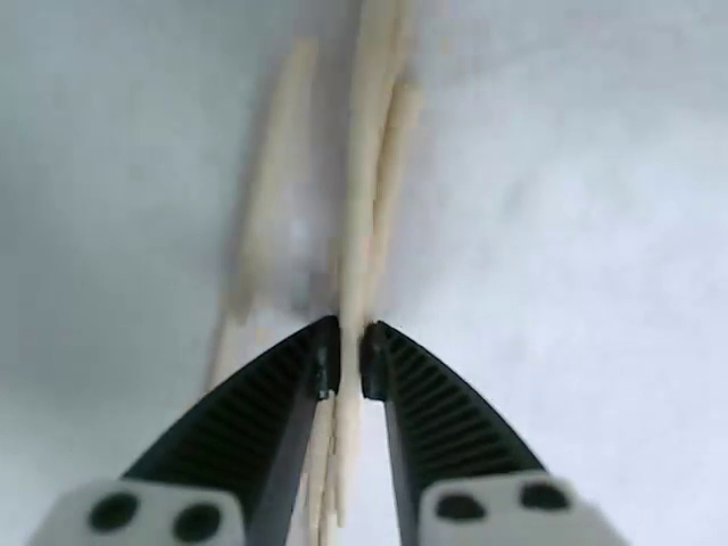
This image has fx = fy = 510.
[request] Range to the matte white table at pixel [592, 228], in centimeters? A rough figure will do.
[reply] It's about 13 centimeters away.
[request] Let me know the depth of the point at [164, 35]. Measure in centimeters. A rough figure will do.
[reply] Maybe 11 centimeters.
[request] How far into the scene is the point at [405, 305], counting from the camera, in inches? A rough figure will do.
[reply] It's roughly 6 inches from the lens.
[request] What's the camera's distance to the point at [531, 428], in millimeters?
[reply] Around 158 millimeters.
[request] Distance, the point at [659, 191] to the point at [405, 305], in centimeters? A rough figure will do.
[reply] 7 centimeters
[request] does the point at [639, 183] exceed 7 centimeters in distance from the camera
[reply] yep
